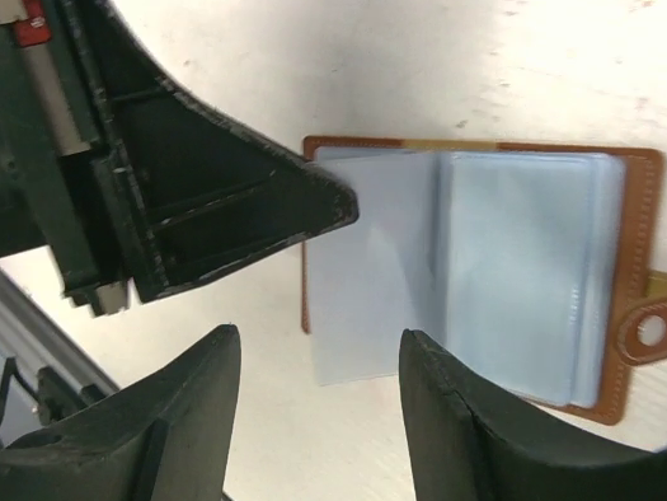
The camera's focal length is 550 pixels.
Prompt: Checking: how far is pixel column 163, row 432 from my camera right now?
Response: 78 millimeters

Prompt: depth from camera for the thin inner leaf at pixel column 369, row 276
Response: 237 millimeters

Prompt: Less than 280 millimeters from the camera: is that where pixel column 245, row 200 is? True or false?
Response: true

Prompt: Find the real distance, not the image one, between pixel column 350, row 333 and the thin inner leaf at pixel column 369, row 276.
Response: 28 millimeters

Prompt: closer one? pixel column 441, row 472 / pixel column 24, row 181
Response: pixel column 441, row 472

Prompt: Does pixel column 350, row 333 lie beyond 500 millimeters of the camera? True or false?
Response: false

